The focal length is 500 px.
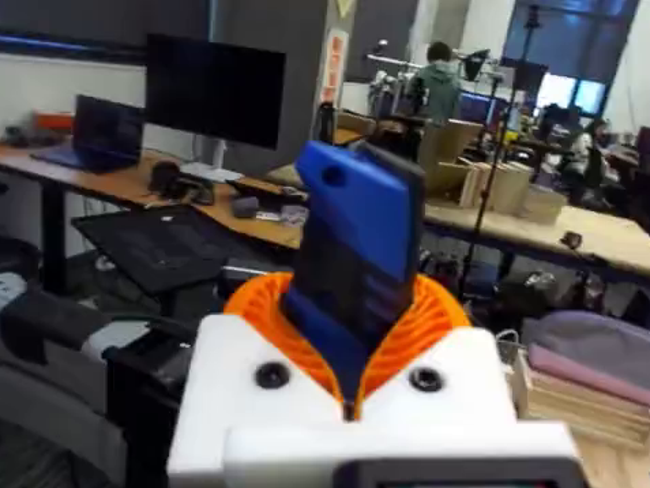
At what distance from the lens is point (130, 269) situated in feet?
2.925

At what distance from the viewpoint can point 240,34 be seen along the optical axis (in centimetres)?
281.1

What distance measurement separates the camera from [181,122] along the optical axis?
1.915 meters

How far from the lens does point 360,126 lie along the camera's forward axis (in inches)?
149.60

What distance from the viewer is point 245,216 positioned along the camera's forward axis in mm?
1543

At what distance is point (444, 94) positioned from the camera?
3277mm

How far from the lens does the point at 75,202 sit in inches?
95.13

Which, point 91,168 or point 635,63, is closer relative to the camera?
point 91,168

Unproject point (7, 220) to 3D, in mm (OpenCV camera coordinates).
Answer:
(-1350, -102, 2158)

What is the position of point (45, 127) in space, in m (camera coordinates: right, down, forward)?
(-1.145, -0.479, 2.070)

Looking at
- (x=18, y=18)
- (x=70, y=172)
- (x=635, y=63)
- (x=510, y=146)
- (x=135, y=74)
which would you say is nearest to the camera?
(x=70, y=172)

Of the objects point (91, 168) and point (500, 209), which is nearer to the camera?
point (91, 168)

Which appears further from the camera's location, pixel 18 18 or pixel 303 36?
pixel 303 36

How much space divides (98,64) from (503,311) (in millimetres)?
2084

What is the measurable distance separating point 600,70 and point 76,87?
16.889ft

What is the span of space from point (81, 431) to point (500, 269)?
2.345 metres

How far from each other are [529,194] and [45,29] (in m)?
2.061

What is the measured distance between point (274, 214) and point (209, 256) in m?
0.649

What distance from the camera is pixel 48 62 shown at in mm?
2036

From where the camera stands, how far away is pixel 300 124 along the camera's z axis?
2.841 meters

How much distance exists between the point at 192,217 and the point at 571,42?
5.427m

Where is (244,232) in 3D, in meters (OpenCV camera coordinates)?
(-0.227, -0.033, 1.417)

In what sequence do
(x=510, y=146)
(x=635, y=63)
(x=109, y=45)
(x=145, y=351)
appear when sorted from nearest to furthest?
(x=145, y=351)
(x=109, y=45)
(x=510, y=146)
(x=635, y=63)
